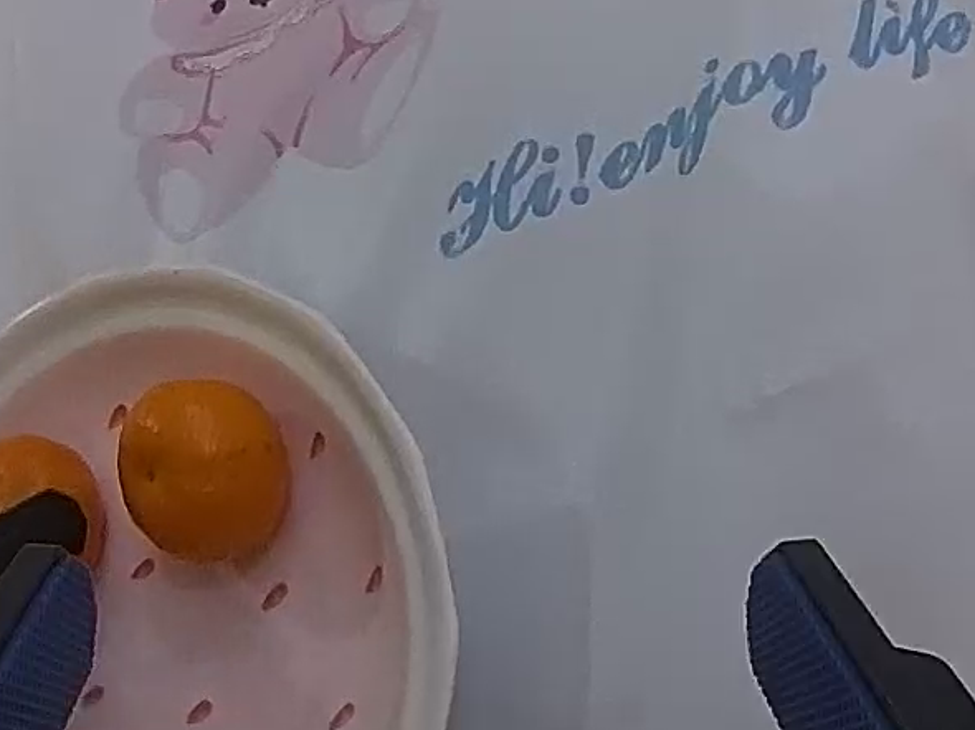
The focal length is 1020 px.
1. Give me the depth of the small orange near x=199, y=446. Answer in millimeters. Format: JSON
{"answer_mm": 225}
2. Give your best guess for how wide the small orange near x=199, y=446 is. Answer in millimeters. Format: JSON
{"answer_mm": 41}
